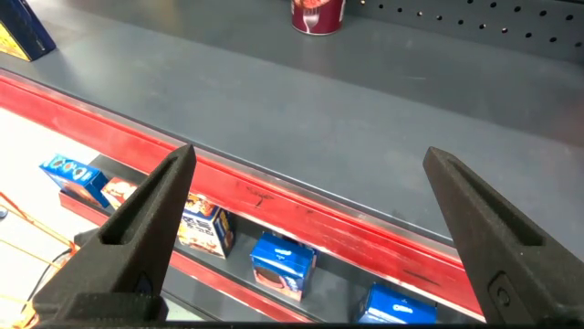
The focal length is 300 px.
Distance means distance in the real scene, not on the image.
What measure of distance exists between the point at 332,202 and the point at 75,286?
19.6 centimetres

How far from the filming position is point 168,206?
0.302 feet

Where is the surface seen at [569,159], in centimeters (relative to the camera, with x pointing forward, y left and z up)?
(26.2, -24.7, 0.6)

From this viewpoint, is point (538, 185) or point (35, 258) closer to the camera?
point (538, 185)

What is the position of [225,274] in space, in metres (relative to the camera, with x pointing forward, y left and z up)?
(0.593, 0.132, -0.218)

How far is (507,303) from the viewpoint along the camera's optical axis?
7.5 cm

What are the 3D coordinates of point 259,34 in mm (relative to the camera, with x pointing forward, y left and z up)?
(383, 42, 171)

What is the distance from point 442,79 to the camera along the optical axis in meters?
0.328

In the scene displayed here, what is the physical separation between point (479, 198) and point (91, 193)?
0.811 m

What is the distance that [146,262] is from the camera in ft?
0.255

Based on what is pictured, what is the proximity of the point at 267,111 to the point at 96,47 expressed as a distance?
25.0cm

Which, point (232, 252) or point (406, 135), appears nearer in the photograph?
point (406, 135)

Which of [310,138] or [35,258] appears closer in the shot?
[310,138]

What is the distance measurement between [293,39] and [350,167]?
0.206 metres

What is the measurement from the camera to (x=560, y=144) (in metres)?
0.272

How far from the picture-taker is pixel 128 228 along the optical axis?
0.082 metres

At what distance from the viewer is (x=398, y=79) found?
0.329 metres

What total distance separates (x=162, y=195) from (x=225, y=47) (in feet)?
1.046

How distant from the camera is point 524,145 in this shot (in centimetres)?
27.1

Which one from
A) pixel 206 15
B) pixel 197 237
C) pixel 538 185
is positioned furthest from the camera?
pixel 197 237

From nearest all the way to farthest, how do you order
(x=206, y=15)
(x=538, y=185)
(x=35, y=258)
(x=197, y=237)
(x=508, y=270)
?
1. (x=508, y=270)
2. (x=538, y=185)
3. (x=206, y=15)
4. (x=197, y=237)
5. (x=35, y=258)

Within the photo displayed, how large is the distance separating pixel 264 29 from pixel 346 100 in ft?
0.550

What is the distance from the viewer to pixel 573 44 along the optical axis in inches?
13.98
